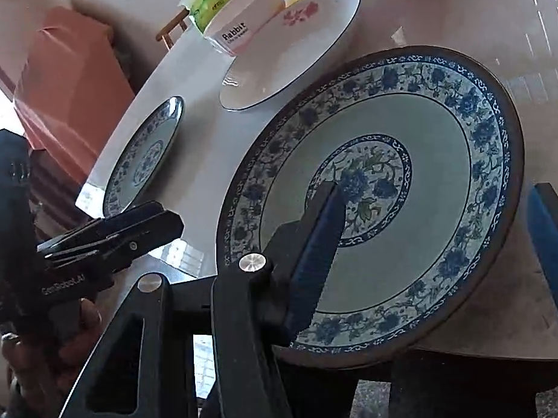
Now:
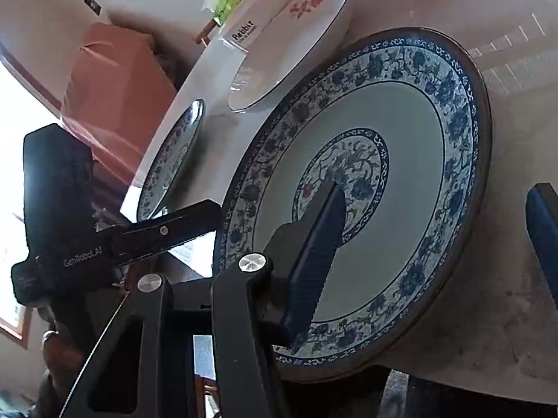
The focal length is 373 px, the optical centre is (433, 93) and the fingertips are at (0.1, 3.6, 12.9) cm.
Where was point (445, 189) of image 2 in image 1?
[475, 187]
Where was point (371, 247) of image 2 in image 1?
[401, 239]
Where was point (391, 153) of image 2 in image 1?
[413, 157]
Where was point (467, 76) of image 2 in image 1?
[492, 93]
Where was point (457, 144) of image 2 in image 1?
[484, 149]
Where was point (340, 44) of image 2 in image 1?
[346, 54]
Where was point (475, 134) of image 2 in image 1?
[504, 140]
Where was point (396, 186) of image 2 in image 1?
[421, 186]
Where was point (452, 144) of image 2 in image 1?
[477, 149]
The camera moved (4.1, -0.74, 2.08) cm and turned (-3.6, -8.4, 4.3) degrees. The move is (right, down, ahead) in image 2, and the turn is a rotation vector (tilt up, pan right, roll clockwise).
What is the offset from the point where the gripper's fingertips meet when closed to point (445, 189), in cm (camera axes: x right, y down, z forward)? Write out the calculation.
Same point in image 1: (475, 187)
Lens distortion: small
Without the rotation = (475, 187) rotated by (3.6, 8.4, -4.3) degrees = (537, 159)
Parallax in x = 537 − 445 = 92 px
Pixels from centre = 537 − 433 = 104 px
Depth = (focal length × move right − pixels from centre × move ahead) / parallax = (373 × 4.1 − 104 × 2.08) / 92 = (1529.3 − 216.32) / 92 = 1312.98 / 92 = 14.3 cm
Right of the camera = (x − centre x) × depth / focal length = (445 − 433) × 14.3 / 373 = 0.5 cm
Down from the camera = (y − centre y) × depth / focal length = (189 − 93) × 14.3 / 373 = 3.7 cm
From the fingertips = (right, down, depth) − fingertips = (0.5, 3.7, 14.3) − (0.1, 3.6, 12.9) = (0.4, 0.1, 1.4) cm
Between the fingers? maybe
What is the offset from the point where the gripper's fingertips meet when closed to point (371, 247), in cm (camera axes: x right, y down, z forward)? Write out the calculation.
Same point in image 1: (401, 239)
Lens distortion: large, but it has little effect on this depth
Without the rotation = (401, 239) rotated by (3.6, 8.4, -4.3) degrees = (466, 213)
Parallax in x = 466 − 371 = 95 px
Pixels from centre = 466 − 433 = 33 px
Depth = (focal length × move right − pixels from centre × move ahead) / parallax = (373 × 4.1 − 33 × 2.08) / 95 = (1529.3 − 68.64) / 95 = 1460.66 / 95 = 15.4 cm
Right of the camera ≈ -2.8 cm
Down from the camera ≈ 6.8 cm
From the fingertips = (right, down, depth) − fingertips = (-2.8, 6.8, 15.4) − (0.1, 3.6, 12.9) = (-2.9, 3.2, 2.5) cm
Between the fingers? no
